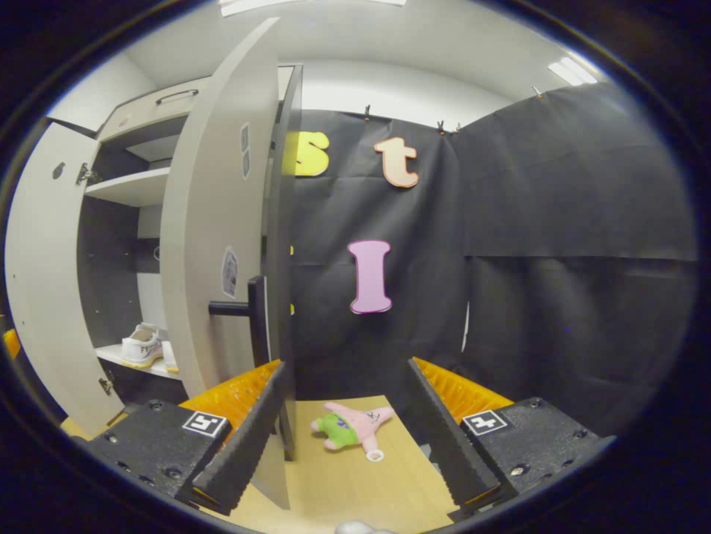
What's the depth of the plush starfish toy at x=350, y=428 in this frame?

53.7 centimetres

I want to know how far the spot at pixel x=446, y=123 is from the camera.

95.5 centimetres

I want to know how far the spot at pixel x=347, y=387 is from the plush starfish toy at x=350, y=428.

40.7 centimetres

Estimate the true distance between the spot at pixel x=484, y=348 and the spot at pixel x=422, y=137.

113.2 centimetres

I'd like the distance from the camera to the spot at pixel x=484, y=348.

87.8 centimetres

Where along the depth axis is the spot at pixel x=347, y=387, counting from the camera?

93.5 centimetres

how far the spot at pixel x=446, y=123 from the spot at pixel x=337, y=376

149.4 centimetres

